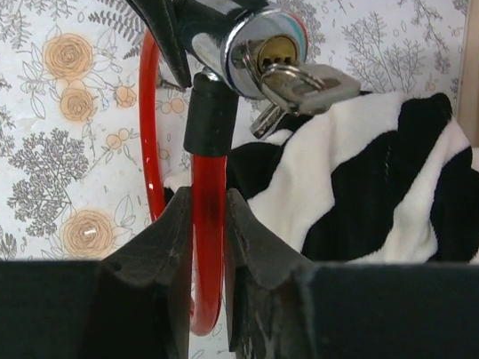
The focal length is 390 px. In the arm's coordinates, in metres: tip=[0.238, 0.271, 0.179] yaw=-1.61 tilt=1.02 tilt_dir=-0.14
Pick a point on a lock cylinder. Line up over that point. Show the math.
Lock cylinder: at (240, 34)
Going straight down, the gripper lands at: (179, 200)
Gap right in the image ≈ -0.001 m
Gap up in the image ≈ 0.039 m
Image right, in the arm's axes = (cos(yaw), sin(yaw)) = (cos(-1.61), sin(-1.61)) = (-0.039, -0.999)
Image up, in the arm's axes = (-sin(yaw), cos(yaw)) = (0.999, -0.039)
Move = gap right × image right + gap up × image up = -0.001 × (-0.039, -0.999) + 0.039 × (0.999, -0.039) = (0.039, -0.001) m
Target = tip + move = (0.238, 0.271) + (0.039, -0.001) = (0.277, 0.270) m
Length of the move = √(0.039² + (-0.001)²) = 0.039 m
Lined up before the move (within 0.02 m)? 0.039 ≥ 0.02, so no
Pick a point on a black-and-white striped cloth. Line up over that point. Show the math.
Black-and-white striped cloth: at (369, 185)
Going straight down, the gripper lands at: (179, 200)
Gap right in the image ≈ 0.119 m
Gap up in the image ≈ 0.009 m
Image right, in the arm's axes = (cos(yaw), sin(yaw)) = (cos(-1.61), sin(-1.61)) = (-0.039, -0.999)
Image up, in the arm's axes = (-sin(yaw), cos(yaw)) = (0.999, -0.039)
Move = gap right × image right + gap up × image up = 0.119 × (-0.039, -0.999) + 0.009 × (0.999, -0.039) = (0.004, -0.119) m
Target = tip + move = (0.238, 0.271) + (0.004, -0.119) = (0.242, 0.152) m
Length of the move = √(0.004² + (-0.119)²) = 0.119 m
Lined up before the move (within 0.02 m)? 0.119 ≥ 0.02, so no
